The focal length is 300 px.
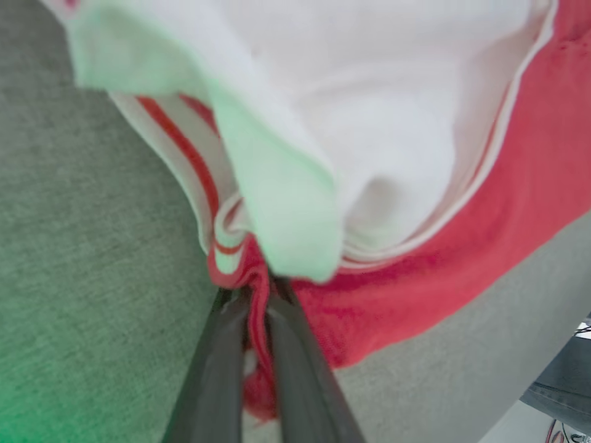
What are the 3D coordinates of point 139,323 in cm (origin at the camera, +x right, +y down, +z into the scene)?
(-4.1, 2.7, 7.7)

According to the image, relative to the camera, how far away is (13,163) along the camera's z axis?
0.059 m

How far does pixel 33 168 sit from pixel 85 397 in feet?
0.197

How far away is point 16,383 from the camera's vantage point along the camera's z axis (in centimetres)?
6.6

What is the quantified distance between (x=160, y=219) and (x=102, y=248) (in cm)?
1.5

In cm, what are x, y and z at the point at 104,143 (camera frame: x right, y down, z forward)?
(-4.5, -1.9, 6.6)

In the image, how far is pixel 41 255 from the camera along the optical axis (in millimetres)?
64

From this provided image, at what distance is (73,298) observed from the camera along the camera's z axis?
0.068 m

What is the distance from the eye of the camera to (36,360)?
6.6 cm

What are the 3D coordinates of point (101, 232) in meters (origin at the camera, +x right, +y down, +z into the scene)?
(-0.047, 0.003, 0.069)

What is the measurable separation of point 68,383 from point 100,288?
0.027 metres

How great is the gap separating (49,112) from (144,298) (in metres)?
0.050

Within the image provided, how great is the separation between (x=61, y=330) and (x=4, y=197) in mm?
34

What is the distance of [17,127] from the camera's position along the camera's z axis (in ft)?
0.190

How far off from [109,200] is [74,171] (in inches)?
0.40

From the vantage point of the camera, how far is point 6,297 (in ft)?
0.202

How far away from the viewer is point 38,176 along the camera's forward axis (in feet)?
0.201

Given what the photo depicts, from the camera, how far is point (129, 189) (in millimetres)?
71
